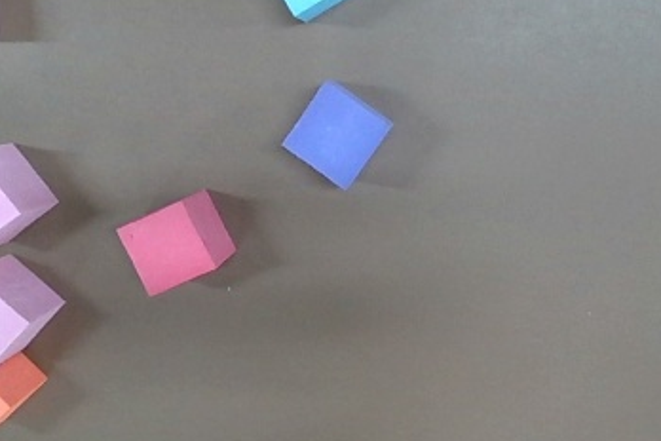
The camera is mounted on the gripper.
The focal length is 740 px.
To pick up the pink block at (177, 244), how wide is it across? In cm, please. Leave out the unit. 7.7
